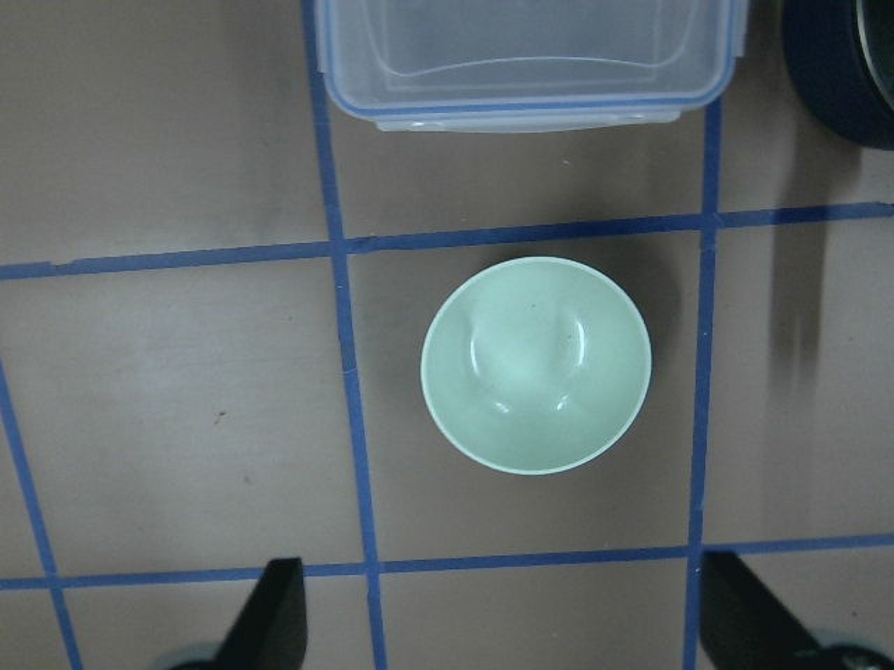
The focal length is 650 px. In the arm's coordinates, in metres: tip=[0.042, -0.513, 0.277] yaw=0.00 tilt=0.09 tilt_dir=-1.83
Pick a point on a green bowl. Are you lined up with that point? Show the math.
Green bowl: at (538, 352)
Going straight down, the gripper lands at: (478, 339)
Offset right in the picture ≈ 0.040 m
Offset up in the picture ≈ -0.010 m
Picture right, in the arm's axes = (cos(yaw), sin(yaw)) = (cos(0.00), sin(0.00)) = (1.000, 0.000)
Picture up, in the arm's axes = (-sin(yaw), cos(yaw)) = (0.000, 1.000)
Move = offset right · picture right + offset up · picture up = 0.040 · (1.000, 0.000) + (-0.010) · (0.000, 1.000) = (0.040, -0.010) m
Goal = tip + move = (0.042, -0.513) + (0.040, -0.010) = (0.082, -0.523) m
Length of the move = √(0.040² + (-0.010)²) = 0.041 m
Lined up (within 0.02 m)? 0.041 ≥ 0.02, so no
